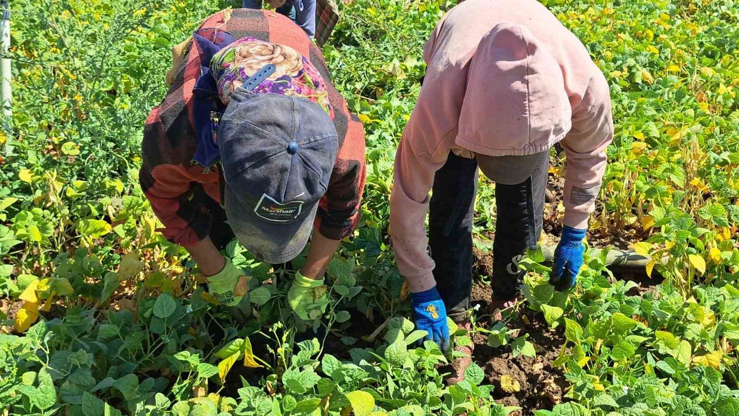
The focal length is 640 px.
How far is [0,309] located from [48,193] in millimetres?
552

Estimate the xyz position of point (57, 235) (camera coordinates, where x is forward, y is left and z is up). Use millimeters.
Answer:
(2482, 1202, -105)

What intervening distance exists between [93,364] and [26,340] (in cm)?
19

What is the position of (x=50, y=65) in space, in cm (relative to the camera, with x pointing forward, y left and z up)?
(277, 137, 61)

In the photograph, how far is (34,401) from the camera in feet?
5.24

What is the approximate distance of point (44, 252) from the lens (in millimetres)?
2414

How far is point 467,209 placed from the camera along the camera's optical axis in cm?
204

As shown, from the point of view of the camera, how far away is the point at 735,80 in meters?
3.50

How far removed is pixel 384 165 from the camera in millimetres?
2689

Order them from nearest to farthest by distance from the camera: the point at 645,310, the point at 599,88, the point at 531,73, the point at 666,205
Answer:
the point at 531,73 → the point at 599,88 → the point at 645,310 → the point at 666,205

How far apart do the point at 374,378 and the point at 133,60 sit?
2.45m

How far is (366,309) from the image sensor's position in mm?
2217

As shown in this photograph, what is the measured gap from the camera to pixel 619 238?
2.68 metres

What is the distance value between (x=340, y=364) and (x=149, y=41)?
2.64 meters

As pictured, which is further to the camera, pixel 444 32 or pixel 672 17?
pixel 672 17

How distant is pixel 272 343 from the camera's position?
7.04ft

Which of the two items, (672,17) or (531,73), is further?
(672,17)

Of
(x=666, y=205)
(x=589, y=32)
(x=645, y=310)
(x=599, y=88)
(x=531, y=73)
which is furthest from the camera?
(x=589, y=32)

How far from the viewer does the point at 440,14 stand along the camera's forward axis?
4.57 metres

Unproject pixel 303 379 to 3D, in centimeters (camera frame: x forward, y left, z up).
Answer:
(172, 18, -46)

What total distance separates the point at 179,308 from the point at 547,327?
48.6 inches

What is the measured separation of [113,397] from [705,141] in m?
2.67

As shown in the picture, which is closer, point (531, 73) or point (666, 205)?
point (531, 73)
